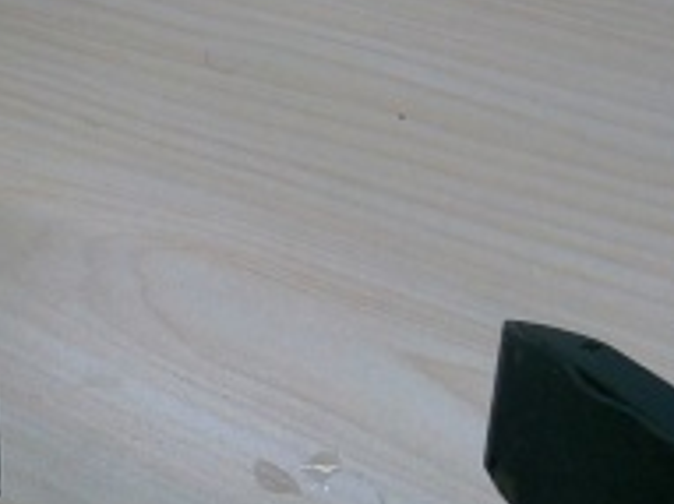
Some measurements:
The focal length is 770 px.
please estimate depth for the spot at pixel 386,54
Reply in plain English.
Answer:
The spot at pixel 386,54 sits 26.2 cm from the camera.
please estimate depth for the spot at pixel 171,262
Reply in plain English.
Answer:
The spot at pixel 171,262 sits 18.9 cm from the camera.
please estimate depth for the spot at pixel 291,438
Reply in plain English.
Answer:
The spot at pixel 291,438 sits 16.2 cm from the camera.
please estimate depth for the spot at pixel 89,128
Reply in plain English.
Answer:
The spot at pixel 89,128 sits 21.9 cm from the camera.
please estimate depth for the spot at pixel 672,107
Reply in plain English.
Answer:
The spot at pixel 672,107 sits 26.1 cm from the camera.
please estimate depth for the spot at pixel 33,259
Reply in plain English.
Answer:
The spot at pixel 33,259 sits 18.3 cm from the camera.
